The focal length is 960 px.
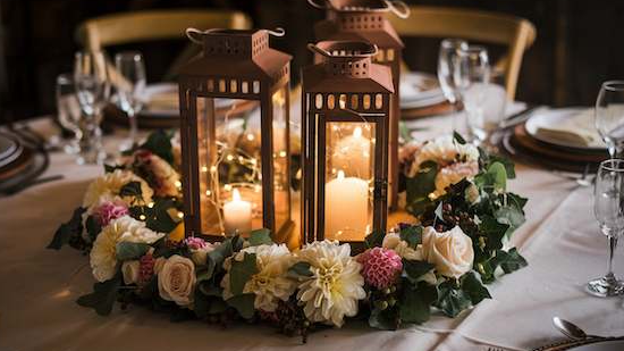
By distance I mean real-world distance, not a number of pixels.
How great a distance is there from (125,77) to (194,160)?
0.69 m

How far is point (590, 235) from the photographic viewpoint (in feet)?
5.38

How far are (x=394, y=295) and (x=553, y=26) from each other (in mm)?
2373

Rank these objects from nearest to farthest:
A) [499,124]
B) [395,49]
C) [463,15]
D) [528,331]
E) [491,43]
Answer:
[528,331]
[395,49]
[499,124]
[463,15]
[491,43]

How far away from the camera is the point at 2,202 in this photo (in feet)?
6.08

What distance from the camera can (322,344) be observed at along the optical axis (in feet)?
4.17

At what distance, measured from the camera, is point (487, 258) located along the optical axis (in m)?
1.44

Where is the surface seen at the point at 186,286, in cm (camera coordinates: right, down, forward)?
(-17, 15, 132)

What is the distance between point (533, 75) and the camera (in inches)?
141

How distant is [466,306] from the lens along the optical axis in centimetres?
136

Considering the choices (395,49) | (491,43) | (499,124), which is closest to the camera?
(395,49)

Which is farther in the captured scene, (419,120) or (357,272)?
(419,120)

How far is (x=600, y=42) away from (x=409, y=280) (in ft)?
7.62

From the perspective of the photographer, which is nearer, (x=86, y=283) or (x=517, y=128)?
(x=86, y=283)

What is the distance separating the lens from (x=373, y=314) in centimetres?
131

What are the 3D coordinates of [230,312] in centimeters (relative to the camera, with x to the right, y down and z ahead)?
(-11, 19, 133)

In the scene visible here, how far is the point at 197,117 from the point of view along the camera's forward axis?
149 centimetres

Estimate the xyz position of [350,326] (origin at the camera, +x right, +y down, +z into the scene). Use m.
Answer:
(0.05, 0.21, 1.32)

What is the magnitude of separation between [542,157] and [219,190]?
0.76 metres

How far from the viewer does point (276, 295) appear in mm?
1298

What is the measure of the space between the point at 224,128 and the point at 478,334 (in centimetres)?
57

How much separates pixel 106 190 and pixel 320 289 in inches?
21.2

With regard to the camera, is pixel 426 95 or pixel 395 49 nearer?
pixel 395 49
